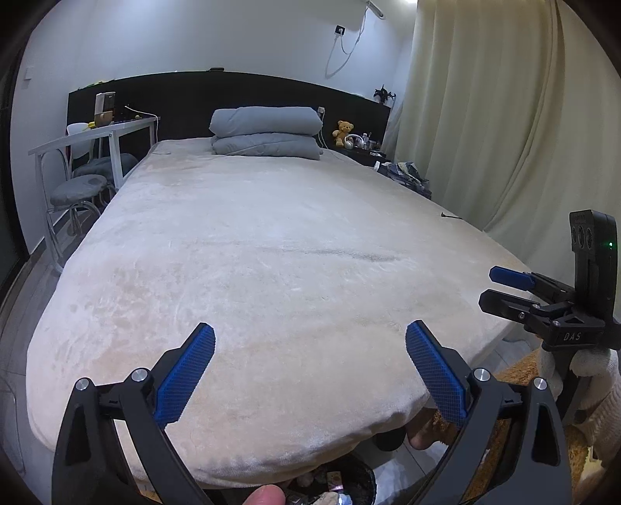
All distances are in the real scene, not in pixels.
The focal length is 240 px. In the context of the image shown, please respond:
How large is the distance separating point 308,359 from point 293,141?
1.331 m

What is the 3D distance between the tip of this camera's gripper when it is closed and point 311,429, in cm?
17.7

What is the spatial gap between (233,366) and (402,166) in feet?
6.233

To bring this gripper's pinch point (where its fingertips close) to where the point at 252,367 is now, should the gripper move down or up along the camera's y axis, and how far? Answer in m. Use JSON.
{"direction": "down", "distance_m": 0.094}

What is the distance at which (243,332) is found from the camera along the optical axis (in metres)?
0.301

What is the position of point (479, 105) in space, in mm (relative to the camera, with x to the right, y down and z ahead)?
(1168, -1074, 1093)

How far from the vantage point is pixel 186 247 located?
0.412m

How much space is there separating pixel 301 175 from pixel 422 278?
72.1cm

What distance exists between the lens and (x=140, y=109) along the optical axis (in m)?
1.203

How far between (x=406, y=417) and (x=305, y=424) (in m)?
0.184

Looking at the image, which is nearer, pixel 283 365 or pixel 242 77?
pixel 283 365

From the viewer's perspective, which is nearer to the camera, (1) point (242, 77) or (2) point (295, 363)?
(2) point (295, 363)

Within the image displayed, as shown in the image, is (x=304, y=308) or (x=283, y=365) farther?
(x=304, y=308)

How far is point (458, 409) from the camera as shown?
0.058 meters

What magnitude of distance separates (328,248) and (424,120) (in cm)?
183.1

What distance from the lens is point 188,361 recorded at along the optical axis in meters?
0.083

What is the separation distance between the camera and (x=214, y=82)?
53.65 inches

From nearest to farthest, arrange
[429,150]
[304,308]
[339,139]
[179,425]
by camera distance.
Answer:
[179,425], [304,308], [429,150], [339,139]

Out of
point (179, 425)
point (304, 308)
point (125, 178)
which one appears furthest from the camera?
point (125, 178)

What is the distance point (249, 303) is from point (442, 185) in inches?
70.72

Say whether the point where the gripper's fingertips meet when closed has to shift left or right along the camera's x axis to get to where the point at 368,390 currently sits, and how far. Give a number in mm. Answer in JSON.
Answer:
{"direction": "right", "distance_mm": 75}

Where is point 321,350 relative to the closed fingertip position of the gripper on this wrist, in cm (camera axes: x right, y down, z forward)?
(1.3, 8.7, 17.7)

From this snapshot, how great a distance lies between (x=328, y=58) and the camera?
1.604 metres

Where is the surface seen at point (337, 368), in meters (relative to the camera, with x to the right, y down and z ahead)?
(0.033, 0.142, 0.290)

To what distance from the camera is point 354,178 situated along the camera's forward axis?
1177 mm

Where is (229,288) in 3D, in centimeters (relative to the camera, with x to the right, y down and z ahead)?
(-13.1, 4.6, 36.2)

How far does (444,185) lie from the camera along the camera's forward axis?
158.5cm
